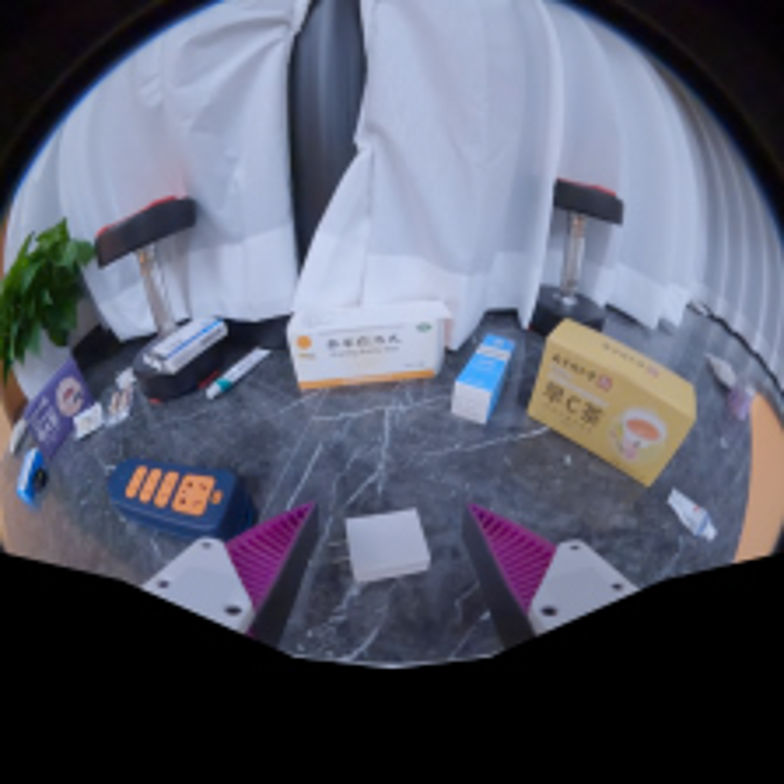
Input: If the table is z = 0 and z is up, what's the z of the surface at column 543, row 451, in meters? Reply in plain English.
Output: Its height is 0.000 m.
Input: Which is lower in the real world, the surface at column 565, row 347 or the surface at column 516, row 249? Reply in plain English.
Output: The surface at column 565, row 347 is lower.
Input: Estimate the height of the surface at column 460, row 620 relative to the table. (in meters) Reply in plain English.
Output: It's 0.000 m up.
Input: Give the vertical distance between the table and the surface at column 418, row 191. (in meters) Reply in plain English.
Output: It's 0.217 m up.
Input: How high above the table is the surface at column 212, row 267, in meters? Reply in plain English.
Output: Its height is 0.143 m.
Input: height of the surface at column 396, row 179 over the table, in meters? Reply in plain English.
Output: Its height is 0.232 m.
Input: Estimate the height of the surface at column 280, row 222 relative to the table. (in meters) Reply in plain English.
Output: Its height is 0.193 m.
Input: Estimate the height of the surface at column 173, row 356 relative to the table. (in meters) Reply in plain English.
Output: Its height is 0.073 m.
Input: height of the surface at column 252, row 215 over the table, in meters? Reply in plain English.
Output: It's 0.208 m up.
